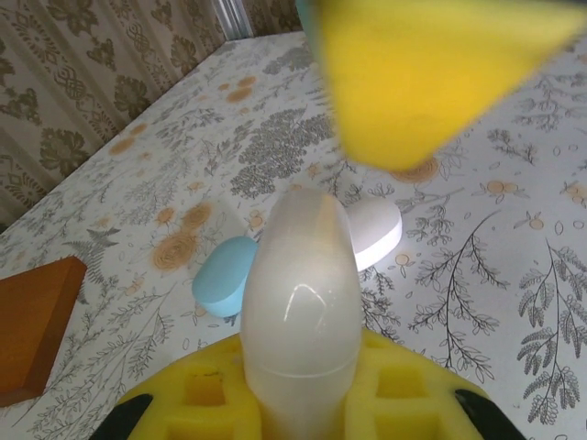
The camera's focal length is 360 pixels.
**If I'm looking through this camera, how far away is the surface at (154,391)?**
6.3 cm

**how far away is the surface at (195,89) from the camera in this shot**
57.6 cm

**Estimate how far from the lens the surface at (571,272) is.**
20.4 cm

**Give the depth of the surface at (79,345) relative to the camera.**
27.2 cm

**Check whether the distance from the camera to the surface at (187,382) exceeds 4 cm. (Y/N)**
Y

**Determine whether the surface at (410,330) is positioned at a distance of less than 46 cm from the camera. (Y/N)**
Y

